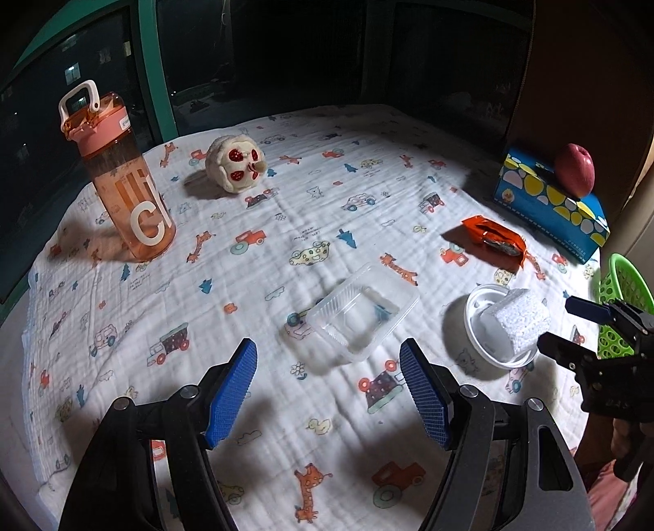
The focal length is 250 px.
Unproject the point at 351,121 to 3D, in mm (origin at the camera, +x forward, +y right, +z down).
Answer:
(530, 61, -384)

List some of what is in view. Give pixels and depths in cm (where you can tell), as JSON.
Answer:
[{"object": "clear plastic tray", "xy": [361, 317]}, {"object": "skull-like toy", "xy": [235, 164], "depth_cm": 29.8}, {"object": "pink water bottle", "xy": [118, 180]}]

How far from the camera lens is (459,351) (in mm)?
201

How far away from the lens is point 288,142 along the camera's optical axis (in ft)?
1.515

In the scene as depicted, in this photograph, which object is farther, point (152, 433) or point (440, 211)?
point (440, 211)

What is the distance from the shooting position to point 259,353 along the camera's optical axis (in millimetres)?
203

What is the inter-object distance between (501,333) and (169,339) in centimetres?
30.9

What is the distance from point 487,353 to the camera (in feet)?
0.576

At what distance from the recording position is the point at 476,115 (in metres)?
0.482

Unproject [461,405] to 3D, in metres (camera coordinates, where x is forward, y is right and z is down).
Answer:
(0.069, 0.046, 0.044)

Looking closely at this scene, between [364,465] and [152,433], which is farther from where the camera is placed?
[364,465]

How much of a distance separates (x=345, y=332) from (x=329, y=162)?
1.003ft

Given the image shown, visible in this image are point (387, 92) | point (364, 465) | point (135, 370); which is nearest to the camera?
point (364, 465)

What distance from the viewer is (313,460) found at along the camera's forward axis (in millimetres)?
150

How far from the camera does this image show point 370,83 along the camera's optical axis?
606 mm

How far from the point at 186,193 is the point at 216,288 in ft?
0.723

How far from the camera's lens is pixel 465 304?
21.0cm

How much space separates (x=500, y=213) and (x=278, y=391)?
0.404m
